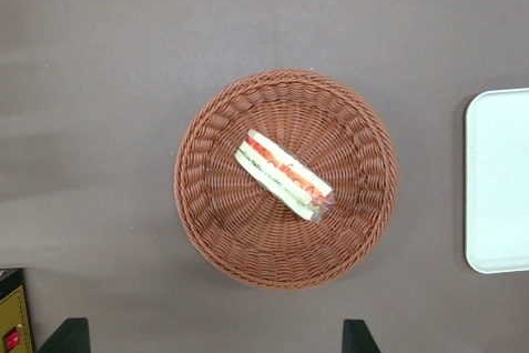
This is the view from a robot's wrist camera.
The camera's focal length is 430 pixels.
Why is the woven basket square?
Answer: It's actually round.
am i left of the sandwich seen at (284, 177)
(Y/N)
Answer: Y
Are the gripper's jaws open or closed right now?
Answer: The gripper is open.
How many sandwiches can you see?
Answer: There is one sandwich.
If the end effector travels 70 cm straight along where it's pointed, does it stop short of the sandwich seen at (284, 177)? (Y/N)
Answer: N
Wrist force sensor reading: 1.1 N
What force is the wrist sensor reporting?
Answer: 1.1 N
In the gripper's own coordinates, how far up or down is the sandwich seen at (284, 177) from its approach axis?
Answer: 0.6 cm up
